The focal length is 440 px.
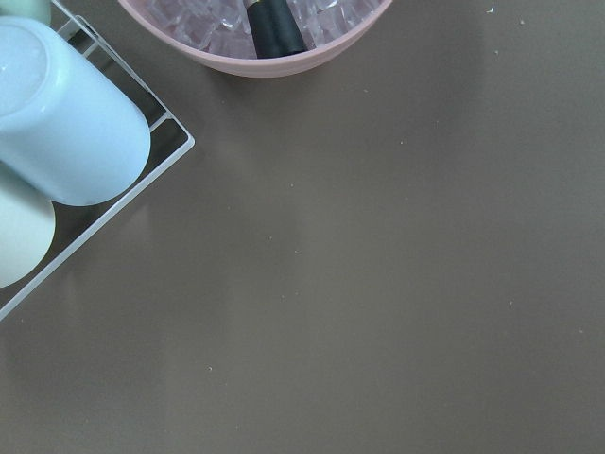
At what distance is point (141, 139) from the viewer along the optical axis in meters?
0.255

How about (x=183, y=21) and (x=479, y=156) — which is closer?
(x=183, y=21)

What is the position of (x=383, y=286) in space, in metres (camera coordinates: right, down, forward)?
(0.062, 0.044, 0.341)

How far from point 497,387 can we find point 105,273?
0.316 meters

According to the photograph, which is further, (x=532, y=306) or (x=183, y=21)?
(x=532, y=306)

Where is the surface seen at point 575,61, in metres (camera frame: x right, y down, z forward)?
(0.215, -0.132, 0.345)

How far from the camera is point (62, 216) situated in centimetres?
33.8

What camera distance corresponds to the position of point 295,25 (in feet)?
0.862

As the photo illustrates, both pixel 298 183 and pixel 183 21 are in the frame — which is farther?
pixel 298 183

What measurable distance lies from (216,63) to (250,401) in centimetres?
24.4

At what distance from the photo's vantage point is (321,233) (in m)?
0.342

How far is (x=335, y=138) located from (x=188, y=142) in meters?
0.113

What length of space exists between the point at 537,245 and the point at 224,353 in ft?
0.843

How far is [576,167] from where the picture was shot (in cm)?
34.3

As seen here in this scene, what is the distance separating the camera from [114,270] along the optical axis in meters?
0.341

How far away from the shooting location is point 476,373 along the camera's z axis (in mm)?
340

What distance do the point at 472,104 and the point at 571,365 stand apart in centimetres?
21.7

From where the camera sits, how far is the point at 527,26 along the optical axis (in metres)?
0.346

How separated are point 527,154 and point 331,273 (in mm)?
179

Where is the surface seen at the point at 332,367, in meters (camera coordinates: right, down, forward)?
(0.023, 0.106, 0.340)

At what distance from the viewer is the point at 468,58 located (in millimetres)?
345
